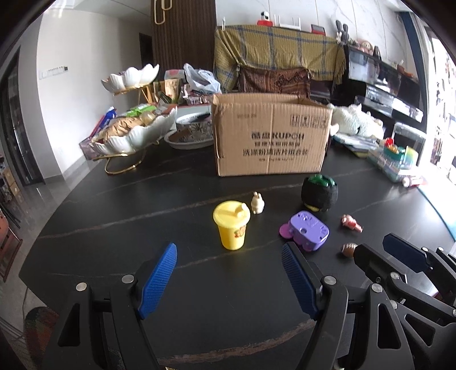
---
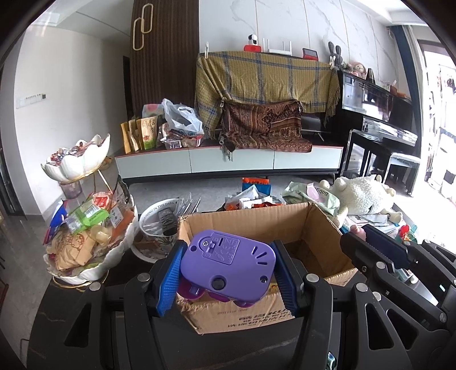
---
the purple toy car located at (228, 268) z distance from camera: 9.4 cm.
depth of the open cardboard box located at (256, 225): 28.6 cm.
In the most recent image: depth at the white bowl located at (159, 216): 41.1 cm.
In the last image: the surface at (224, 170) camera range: 134.6 cm.
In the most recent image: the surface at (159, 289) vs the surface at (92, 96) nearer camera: The surface at (159, 289).
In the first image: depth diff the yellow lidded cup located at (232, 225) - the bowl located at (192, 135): -29.2 cm.
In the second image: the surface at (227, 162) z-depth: 131.5 cm.
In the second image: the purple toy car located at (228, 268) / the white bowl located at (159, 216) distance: 35.9 cm.
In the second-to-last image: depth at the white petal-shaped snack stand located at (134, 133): 33.5 cm.
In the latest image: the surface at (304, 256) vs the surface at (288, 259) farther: The surface at (304, 256).
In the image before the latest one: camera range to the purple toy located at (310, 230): 21.2 cm.
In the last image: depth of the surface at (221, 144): 127.1 cm.
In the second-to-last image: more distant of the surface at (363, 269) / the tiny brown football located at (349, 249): The tiny brown football located at (349, 249).
